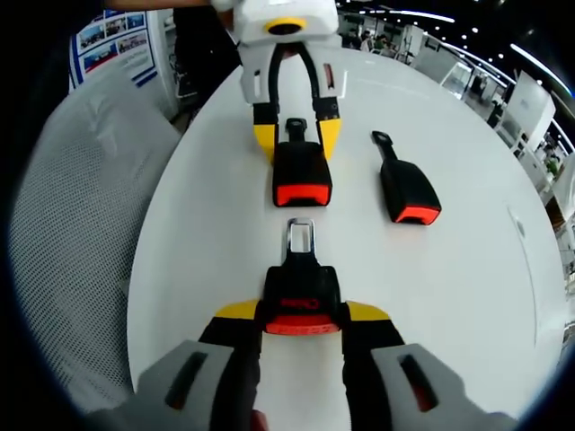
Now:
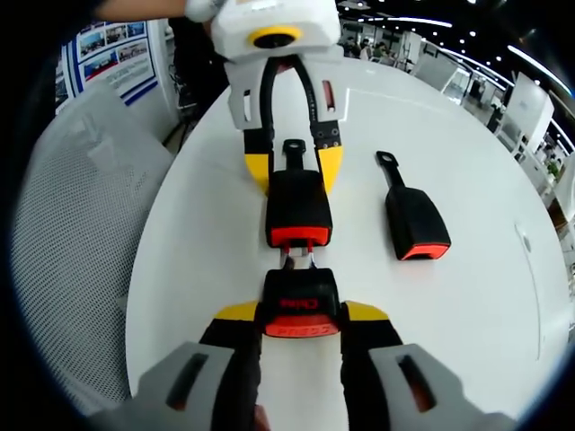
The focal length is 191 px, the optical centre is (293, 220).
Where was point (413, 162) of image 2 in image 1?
[407, 142]
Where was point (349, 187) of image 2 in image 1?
[346, 160]
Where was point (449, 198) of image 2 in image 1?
[442, 176]
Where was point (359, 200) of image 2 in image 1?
[356, 171]
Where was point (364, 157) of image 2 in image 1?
[360, 137]
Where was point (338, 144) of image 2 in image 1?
[337, 116]
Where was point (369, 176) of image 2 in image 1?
[365, 152]
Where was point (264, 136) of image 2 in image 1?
[271, 110]
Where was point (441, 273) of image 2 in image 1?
[434, 239]
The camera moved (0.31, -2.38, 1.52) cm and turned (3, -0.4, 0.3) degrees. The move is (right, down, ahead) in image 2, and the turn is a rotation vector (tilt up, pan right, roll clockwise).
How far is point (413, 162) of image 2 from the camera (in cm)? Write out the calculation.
Same point in image 1: (407, 142)
Lens distortion: too large to triangulate
Estimated depth ≈ 22.8 cm
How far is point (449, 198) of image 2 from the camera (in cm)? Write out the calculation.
Same point in image 1: (442, 176)
Lens distortion: too large to triangulate
Estimated depth ≈ 19.0 cm
